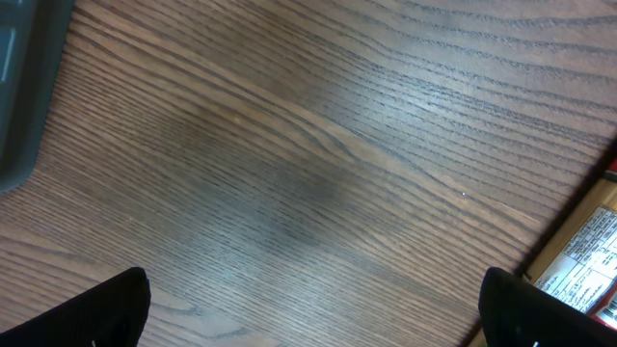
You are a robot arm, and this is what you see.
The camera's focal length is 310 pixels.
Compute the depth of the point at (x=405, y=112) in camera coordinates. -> 0.191m
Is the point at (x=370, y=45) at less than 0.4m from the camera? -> yes
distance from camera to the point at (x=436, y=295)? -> 0.219m
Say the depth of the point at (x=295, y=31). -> 0.182m
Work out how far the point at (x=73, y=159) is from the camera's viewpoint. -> 0.205m
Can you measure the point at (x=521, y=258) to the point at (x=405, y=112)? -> 0.129m
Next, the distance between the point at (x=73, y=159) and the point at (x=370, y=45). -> 0.204m
